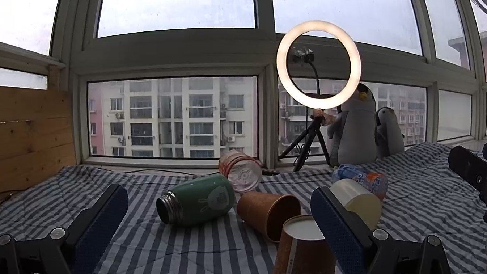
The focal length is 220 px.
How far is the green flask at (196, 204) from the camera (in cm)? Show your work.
Physical span ~ 7.6 cm
Edge pixels: (187, 180), (204, 223)
Span in the image = sqrt((204 - 187)**2 + (223 - 180)**2) = 46 px
Distance = focal length * physical span / span in the image = 220 * 7.6 / 46 = 36.3 cm
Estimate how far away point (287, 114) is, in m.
0.76
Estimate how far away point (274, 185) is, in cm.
52.0
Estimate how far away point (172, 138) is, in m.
0.78
